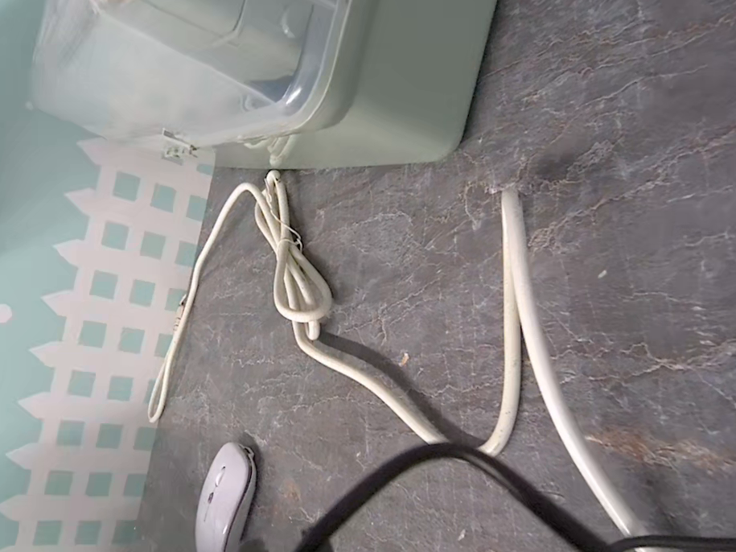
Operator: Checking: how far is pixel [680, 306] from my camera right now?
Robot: Approximately 0.23 m.
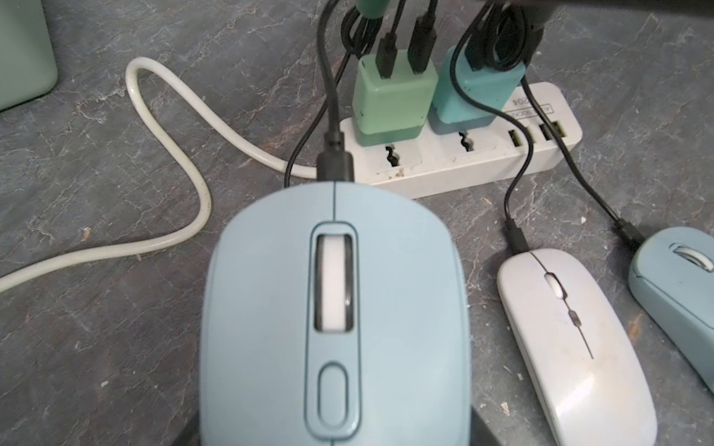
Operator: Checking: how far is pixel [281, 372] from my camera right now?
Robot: Approximately 0.07 m.
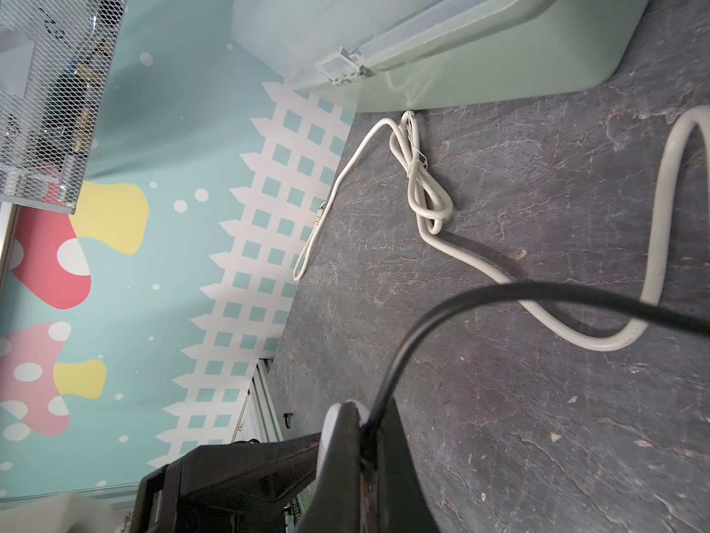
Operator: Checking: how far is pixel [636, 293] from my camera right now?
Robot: Approximately 0.16 m.
